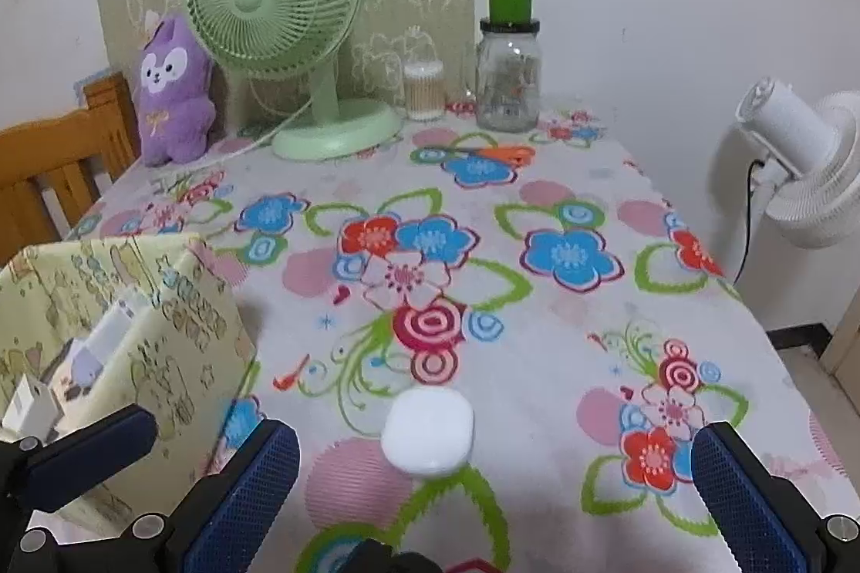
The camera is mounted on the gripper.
Q: The white rounded case width? Answer in a sentence.
A: The span of the white rounded case from edge to edge is 47 millimeters.
Q: What's the distance from my viewpoint to the white fan at (823, 156)? Tell me briefly.
A: The white fan at (823, 156) sits 572 millimeters from the camera.
Q: What's the distance between the white rounded case at (428, 433) and the cotton swab pot at (425, 91)? Answer in a sentence.
A: Between the white rounded case and the cotton swab pot, the distance is 491 millimeters.
Q: Compute the norm of the vector from the purple plush toy at (171, 100) to the green fan at (280, 15). Answer in a sentence.
A: The vector from the purple plush toy to the green fan at (280, 15) has a length of 257 millimeters.
Q: So which is further, the green lid or the cotton swab pot? Answer in a sentence.
A: From the camera's viewpoint, the farther of the green lid and the cotton swab pot is the cotton swab pot.
